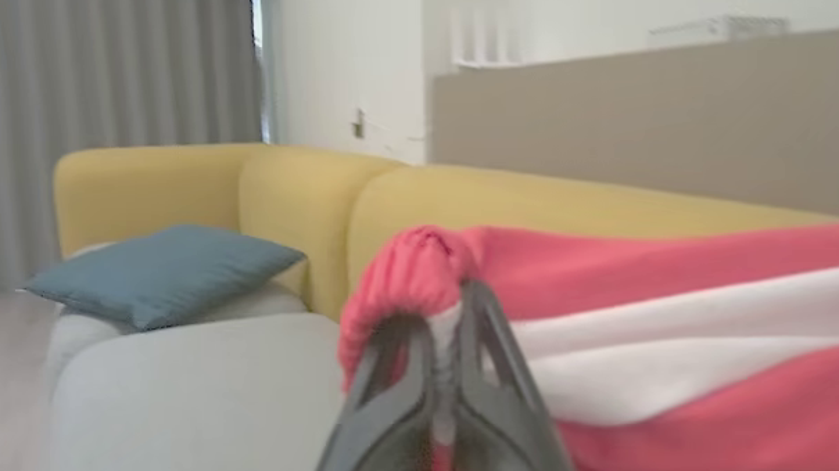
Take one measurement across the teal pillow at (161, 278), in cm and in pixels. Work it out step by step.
Actual size ≈ 49.6 cm
Edges: (67, 307), (277, 245)
Size in the image = √((277 − 67)² + (307 − 245)²) = 219 px
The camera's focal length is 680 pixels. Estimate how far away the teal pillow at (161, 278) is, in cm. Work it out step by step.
Distance = focal length × actual size ÷ size in the image = 680 × 49.6 ÷ 219 = 154.0 cm
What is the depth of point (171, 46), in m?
3.358
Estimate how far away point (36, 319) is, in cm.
270.9
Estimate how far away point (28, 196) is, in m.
3.166
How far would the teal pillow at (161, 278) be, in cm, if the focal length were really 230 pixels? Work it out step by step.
Distance = focal length × actual size ÷ size in the image = 230 × 49.6 ÷ 219 = 52.1 cm
